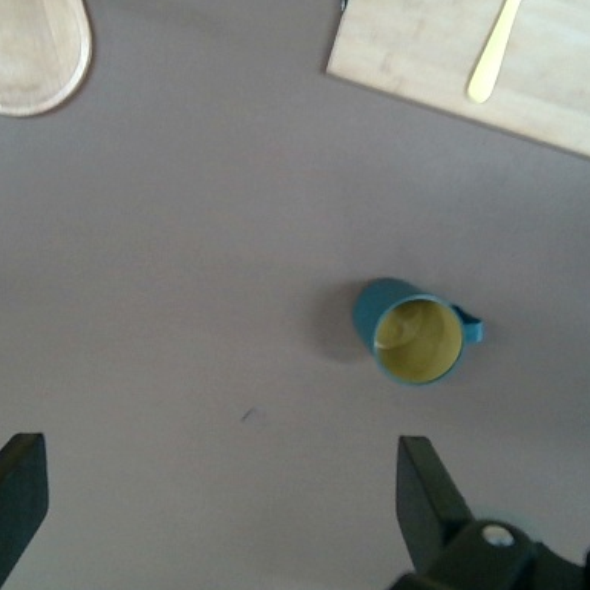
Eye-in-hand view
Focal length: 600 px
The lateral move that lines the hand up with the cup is 163 millimeters to the right.
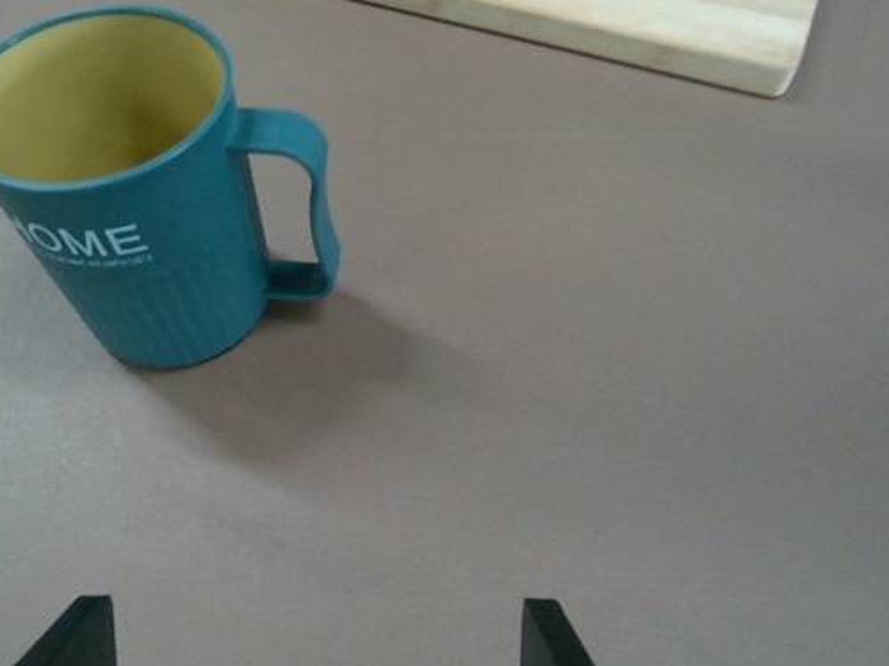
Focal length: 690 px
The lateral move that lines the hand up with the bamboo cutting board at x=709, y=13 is 178 millimeters to the right.
